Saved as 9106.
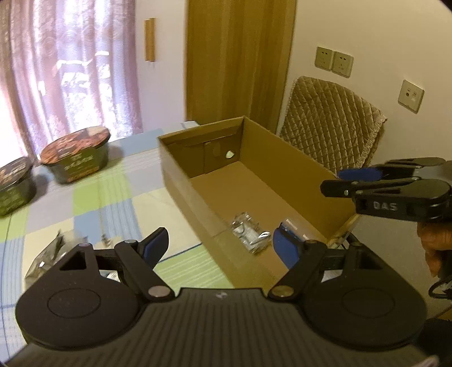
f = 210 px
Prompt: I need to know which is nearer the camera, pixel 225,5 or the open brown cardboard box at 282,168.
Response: The open brown cardboard box at 282,168 is nearer.

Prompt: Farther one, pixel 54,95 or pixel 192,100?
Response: Pixel 54,95 is farther.

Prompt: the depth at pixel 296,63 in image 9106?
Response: Somewhere near 31.5 in.

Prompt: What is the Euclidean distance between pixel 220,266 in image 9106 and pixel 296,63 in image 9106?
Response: The distance is about 34.7 in.

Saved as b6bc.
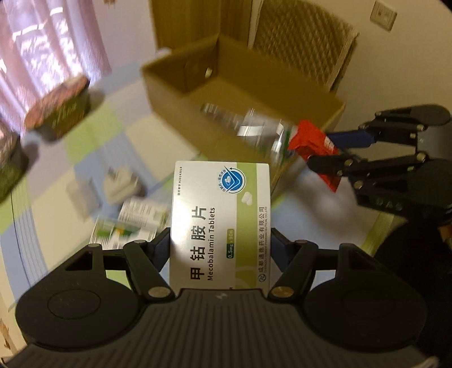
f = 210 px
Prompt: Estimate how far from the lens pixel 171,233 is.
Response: About 5.2 in.

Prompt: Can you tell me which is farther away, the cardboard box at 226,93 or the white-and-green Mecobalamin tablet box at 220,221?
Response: The more distant is the cardboard box.

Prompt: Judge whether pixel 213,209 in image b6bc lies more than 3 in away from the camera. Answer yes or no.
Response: Yes.

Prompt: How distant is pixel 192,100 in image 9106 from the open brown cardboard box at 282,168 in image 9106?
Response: ~17.1 in

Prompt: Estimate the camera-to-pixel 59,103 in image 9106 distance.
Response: Looks like 40.4 in.

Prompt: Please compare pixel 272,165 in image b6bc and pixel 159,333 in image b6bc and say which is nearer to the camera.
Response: Pixel 159,333 in image b6bc is closest.

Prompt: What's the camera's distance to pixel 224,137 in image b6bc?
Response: Around 11.1 in.

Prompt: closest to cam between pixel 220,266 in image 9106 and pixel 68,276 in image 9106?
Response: Pixel 68,276 in image 9106 is nearer the lens.

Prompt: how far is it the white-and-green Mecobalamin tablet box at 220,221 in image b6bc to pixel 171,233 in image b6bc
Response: It's about 1.3 in.

